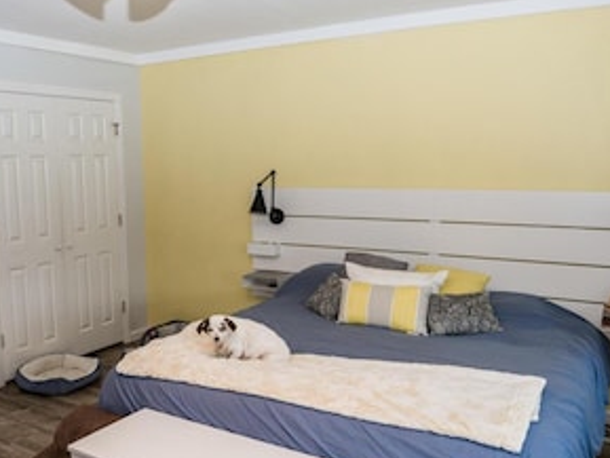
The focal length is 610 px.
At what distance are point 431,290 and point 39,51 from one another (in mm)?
3044

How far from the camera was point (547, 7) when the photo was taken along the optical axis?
12.0 feet

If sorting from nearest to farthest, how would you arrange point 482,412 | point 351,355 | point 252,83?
point 482,412, point 351,355, point 252,83

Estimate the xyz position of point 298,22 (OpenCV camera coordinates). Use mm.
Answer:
(-69, -1296, 4009)

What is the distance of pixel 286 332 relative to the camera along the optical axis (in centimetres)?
325

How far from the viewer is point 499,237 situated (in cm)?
383

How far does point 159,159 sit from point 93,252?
3.13 feet

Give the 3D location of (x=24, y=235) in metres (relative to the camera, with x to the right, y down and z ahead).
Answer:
(-1.99, 0.04, 4.07)

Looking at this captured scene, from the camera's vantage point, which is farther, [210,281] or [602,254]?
[210,281]

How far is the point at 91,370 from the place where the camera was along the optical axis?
4064 millimetres

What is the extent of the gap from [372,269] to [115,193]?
2.30 meters

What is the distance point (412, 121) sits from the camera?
4.04m

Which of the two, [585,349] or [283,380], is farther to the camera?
[585,349]

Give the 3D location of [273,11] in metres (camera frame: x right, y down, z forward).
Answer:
(-0.21, -1.26, 3.70)

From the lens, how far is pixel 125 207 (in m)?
4.96

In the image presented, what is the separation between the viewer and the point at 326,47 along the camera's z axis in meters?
4.23

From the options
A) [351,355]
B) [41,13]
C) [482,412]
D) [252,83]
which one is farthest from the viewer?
[252,83]

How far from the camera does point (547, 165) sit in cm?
374

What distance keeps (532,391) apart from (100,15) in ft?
9.97

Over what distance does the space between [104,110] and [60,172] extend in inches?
26.0

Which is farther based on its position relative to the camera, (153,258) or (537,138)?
(153,258)

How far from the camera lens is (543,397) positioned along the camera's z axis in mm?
2441

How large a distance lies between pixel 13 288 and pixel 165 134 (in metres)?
1.76
